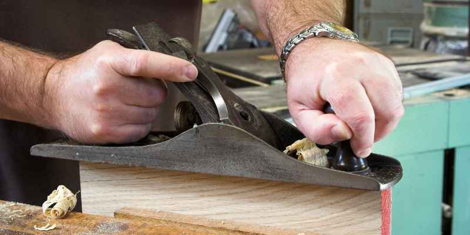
From the hand plane at <224, 134>, how far is the curled wood shaving at <308, 153>? Tell me briefly. -> They're about 7.7 cm apart.
the depth at the hand plane? Tell me briefly. -> Approximately 77.0 cm.
How far from the camera would you say the silver bracelet at <314, 33> is? Tell me briefly. -> I'd say 84.2 cm.
